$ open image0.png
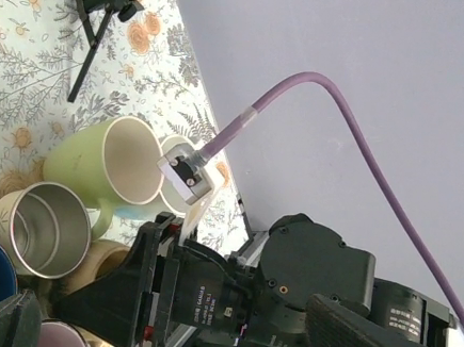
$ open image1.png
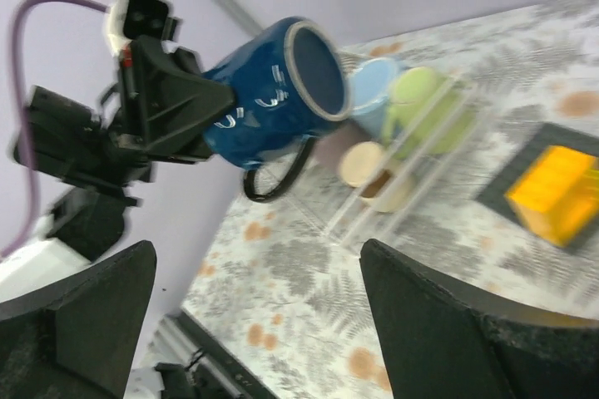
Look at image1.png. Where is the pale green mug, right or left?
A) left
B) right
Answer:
B
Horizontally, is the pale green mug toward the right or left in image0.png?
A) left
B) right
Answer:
A
